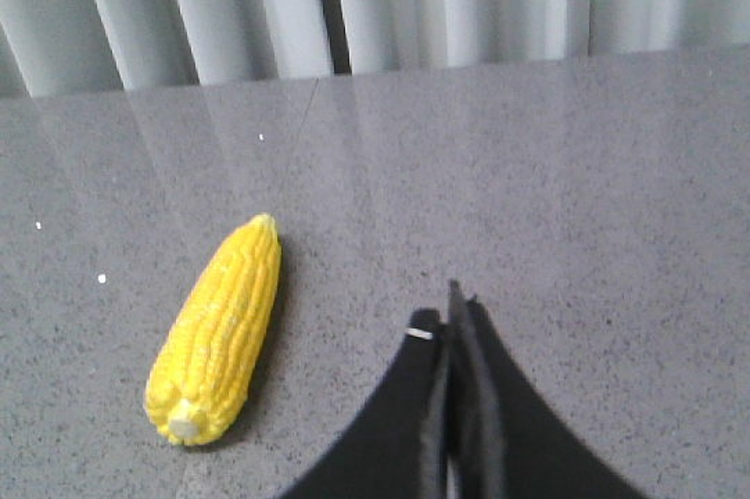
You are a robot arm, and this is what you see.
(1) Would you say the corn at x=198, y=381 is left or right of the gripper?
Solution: left
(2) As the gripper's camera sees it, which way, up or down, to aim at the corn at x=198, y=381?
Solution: down
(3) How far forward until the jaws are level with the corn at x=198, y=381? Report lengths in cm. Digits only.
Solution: 18.9
